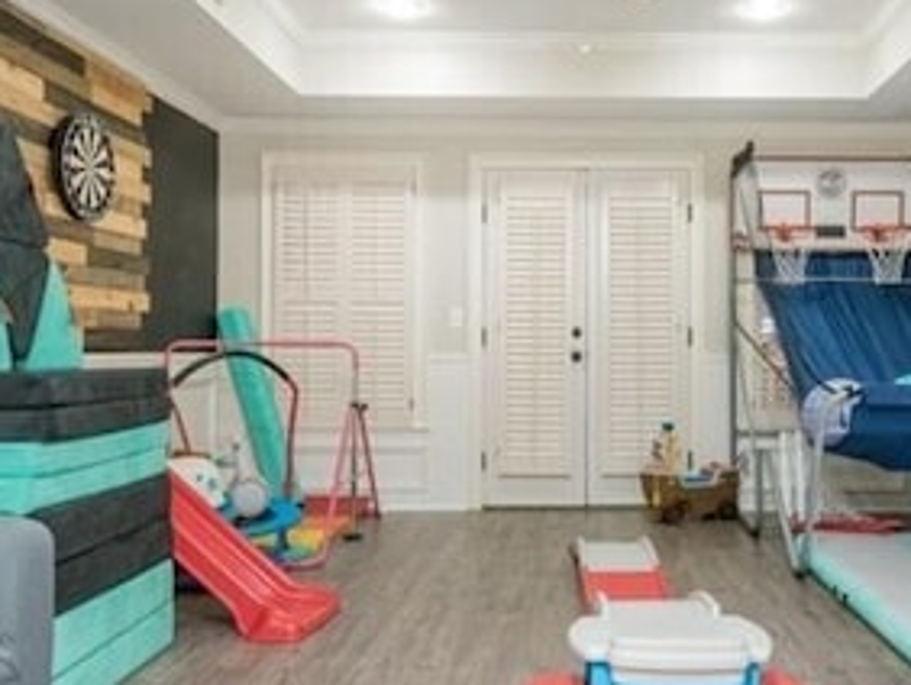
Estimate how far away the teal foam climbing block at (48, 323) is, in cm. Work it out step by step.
Edge pixels: (57, 263), (28, 370)
Real size ~ 33.7 cm
Size in the image = sqrt((57 - 28)**2 + (370 - 263)**2) = 111 px
Focal length ~ 930 px
Depth = focal length * real size / size in the image = 930 * 33.7 / 111 = 282.4 cm
